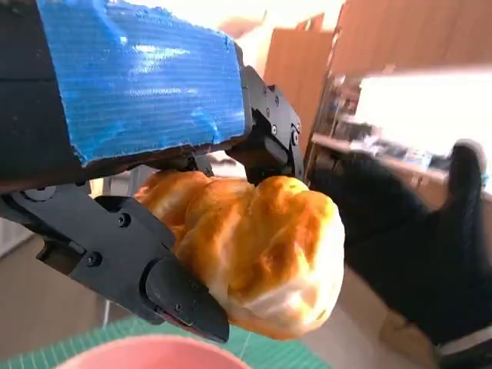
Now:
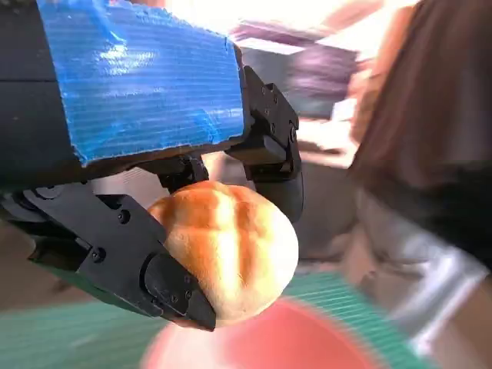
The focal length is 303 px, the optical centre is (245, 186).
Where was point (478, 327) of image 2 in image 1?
[366, 307]
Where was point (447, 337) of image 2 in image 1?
[344, 321]
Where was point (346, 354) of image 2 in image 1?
out of view
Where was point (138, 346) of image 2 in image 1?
out of view
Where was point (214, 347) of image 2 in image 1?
out of view
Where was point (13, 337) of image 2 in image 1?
out of view
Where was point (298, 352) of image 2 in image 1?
out of view
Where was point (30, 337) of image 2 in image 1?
out of view
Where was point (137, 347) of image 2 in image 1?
out of view
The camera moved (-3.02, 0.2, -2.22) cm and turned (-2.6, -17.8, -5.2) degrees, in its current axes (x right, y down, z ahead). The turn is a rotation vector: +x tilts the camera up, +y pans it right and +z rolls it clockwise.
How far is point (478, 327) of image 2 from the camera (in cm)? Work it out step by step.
In image 1: (366, 307)
Lens distortion: small
Without the rotation = (366, 307) rotated by (2.6, 17.8, 5.2) degrees = (477, 330)
Disparity in y = 330 - 327 = 3 px, too small to triangulate
Depth by eye ~ 162.0 cm
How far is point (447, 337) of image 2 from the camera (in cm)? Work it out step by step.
In image 1: (344, 321)
Lens distortion: small
Without the rotation = (344, 321) rotated by (2.6, 17.8, 5.2) degrees = (445, 339)
Disparity in x = 445 - 447 = -2 px, too small to triangulate
Depth by eye ~ 151.6 cm
